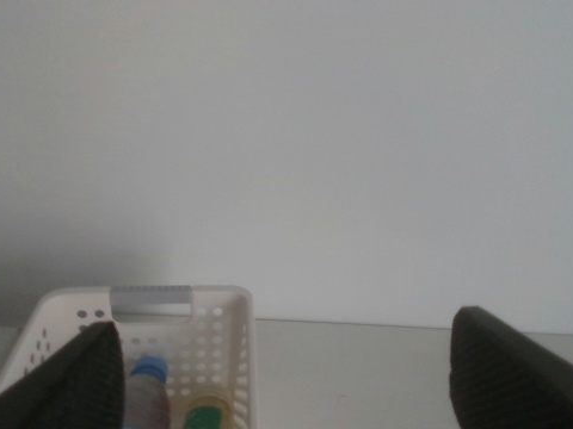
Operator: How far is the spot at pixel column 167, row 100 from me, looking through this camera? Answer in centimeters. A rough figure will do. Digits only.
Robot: 53
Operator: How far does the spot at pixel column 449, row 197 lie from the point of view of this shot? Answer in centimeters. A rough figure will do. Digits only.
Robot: 59
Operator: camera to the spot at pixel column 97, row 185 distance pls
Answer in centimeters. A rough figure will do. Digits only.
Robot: 58
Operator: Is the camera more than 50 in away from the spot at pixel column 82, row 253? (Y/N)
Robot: N
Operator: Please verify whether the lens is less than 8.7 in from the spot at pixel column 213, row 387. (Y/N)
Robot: N
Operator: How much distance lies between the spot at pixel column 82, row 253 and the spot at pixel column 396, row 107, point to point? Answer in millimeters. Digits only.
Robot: 386
